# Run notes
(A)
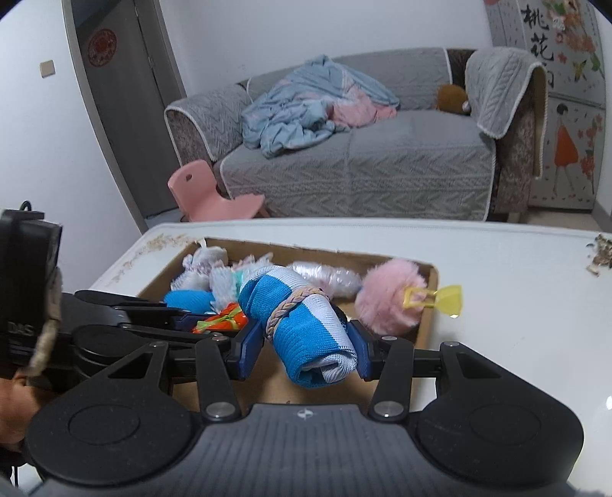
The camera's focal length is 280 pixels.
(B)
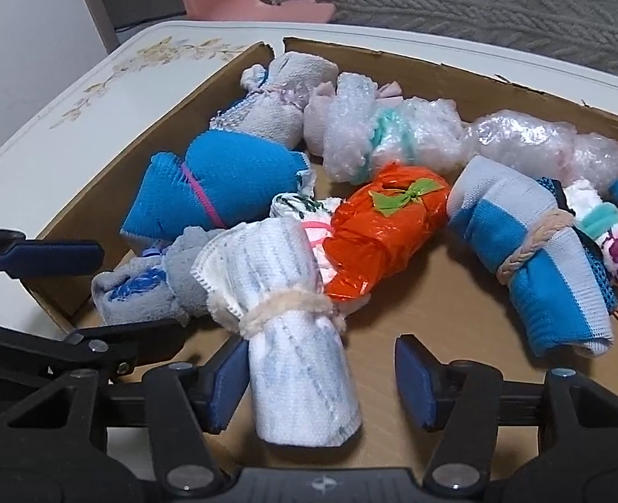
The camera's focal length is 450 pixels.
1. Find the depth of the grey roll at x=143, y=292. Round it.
The camera is 8 inches from the grey roll at x=143, y=292.
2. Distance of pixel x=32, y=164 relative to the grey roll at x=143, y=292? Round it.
Roughly 11 inches in a straight line.
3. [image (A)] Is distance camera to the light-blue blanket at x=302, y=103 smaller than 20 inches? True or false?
false
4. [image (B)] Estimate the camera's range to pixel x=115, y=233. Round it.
Maybe 10 inches.
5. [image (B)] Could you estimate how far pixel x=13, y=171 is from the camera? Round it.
Pixel x=13, y=171 sits about 14 inches away.
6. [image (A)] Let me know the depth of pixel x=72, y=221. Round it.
About 41 inches from the camera.
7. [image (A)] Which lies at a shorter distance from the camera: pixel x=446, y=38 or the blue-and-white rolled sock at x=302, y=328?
Looks like the blue-and-white rolled sock at x=302, y=328.
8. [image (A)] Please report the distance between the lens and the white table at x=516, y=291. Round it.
10 inches from the camera.
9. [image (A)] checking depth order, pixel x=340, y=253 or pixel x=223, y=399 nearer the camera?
That would be pixel x=223, y=399.
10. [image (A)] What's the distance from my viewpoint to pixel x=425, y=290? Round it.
Roughly 9 inches from the viewpoint.
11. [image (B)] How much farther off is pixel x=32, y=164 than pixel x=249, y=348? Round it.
Estimated 8 inches.
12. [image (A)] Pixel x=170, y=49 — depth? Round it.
56 inches or so.
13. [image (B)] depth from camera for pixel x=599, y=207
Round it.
Roughly 7 inches from the viewpoint.
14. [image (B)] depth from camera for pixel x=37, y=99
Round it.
That's 45 inches.
